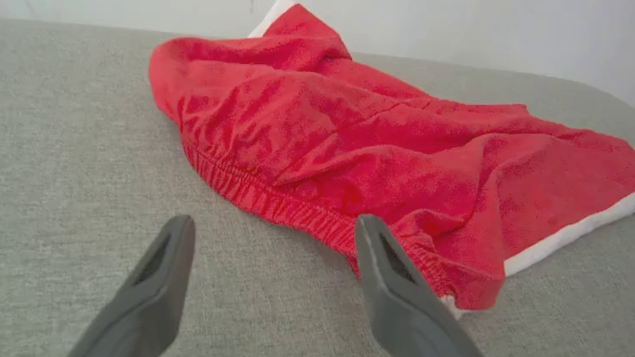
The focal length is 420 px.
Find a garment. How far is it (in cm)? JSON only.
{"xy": [320, 143], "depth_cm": 20.1}
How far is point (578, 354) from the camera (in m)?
0.191
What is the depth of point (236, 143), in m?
0.193
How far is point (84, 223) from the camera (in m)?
0.180
